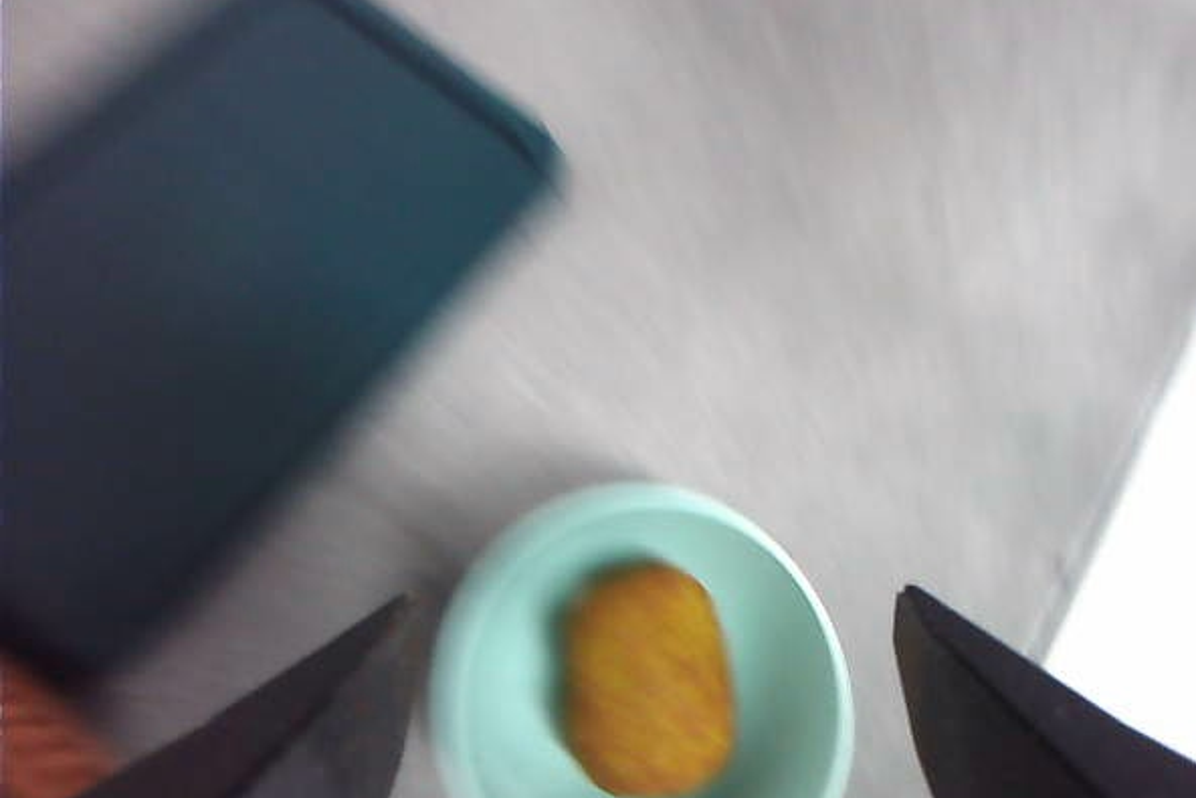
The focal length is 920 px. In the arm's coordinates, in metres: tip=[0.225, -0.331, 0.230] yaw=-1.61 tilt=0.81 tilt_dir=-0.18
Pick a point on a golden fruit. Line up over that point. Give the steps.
Golden fruit: pixel (647, 679)
Where the gripper would land: (584, 738)
Error right in the image ≈ 0.018 m
Error up in the image ≈ 0.016 m
Image right, in the arm's axes = (cos(yaw), sin(yaw)) = (cos(-1.61), sin(-1.61)) = (-0.039, -0.999)
Image up, in the arm's axes = (-sin(yaw), cos(yaw)) = (0.999, -0.039)
Move = error right × image right + error up × image up = 0.018 × (-0.039, -0.999) + 0.016 × (0.999, -0.039) = (0.015, -0.019) m
New position = tip + move = (0.225, -0.331) + (0.015, -0.019) = (0.240, -0.350) m
Distance to move = √(0.015² + (-0.019)²) = 0.024 m
Lined up already (within 0.02 m)? 0.024 ≥ 0.02, so no
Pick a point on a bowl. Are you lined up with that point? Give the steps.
Bowl: pixel (483, 700)
Where the gripper would land: (584, 738)
Error right in the image ≈ -0.032 m
Error up in the image ≈ 0.013 m
Image right, in the arm's axes = (cos(yaw), sin(yaw)) = (cos(-1.61), sin(-1.61)) = (-0.039, -0.999)
Image up, in the arm's axes = (-sin(yaw), cos(yaw)) = (0.999, -0.039)
Move = error right × image right + error up × image up = -0.032 × (-0.039, -0.999) + 0.013 × (0.999, -0.039) = (0.014, 0.031) m
New position = tip + move = (0.225, -0.331) + (0.014, 0.031) = (0.239, -0.300) m
Distance to move = √(0.014² + 0.031²) = 0.034 m
Lined up (within 0.02 m)? 0.034 ≥ 0.02, so no
